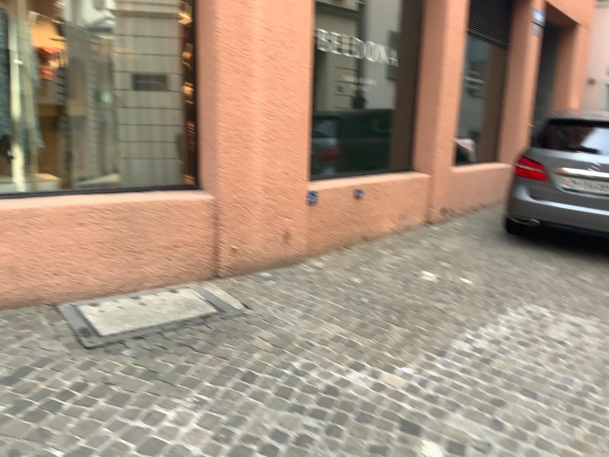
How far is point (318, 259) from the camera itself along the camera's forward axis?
457 centimetres

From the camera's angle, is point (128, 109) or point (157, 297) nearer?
point (157, 297)

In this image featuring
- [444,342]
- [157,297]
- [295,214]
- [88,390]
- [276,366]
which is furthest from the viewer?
[295,214]

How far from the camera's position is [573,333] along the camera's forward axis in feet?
11.4

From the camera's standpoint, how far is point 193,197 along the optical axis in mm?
3729

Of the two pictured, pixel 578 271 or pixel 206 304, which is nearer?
pixel 206 304

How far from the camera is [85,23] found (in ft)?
11.4

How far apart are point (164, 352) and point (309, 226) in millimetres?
2022

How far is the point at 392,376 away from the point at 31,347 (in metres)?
1.90

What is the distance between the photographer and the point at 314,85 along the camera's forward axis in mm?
4703

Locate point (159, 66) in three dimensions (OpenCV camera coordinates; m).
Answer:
(-1.07, -1.23, 3.84)

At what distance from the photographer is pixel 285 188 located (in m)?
4.11

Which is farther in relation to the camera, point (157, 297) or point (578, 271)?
point (578, 271)

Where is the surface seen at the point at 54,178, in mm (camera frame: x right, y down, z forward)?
(-1778, -365, 3668)

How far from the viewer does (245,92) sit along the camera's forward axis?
3.72 metres

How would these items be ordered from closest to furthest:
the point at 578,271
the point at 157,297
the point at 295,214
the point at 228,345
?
the point at 228,345 < the point at 157,297 < the point at 295,214 < the point at 578,271

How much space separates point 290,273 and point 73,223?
1.69m

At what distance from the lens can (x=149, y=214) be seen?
3527 millimetres

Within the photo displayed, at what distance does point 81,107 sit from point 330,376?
2540mm

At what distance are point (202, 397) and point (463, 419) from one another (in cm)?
124

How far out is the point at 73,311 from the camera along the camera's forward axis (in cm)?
312

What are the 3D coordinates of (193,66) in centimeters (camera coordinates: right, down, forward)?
(-83, -126, 394)

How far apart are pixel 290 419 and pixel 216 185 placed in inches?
82.9
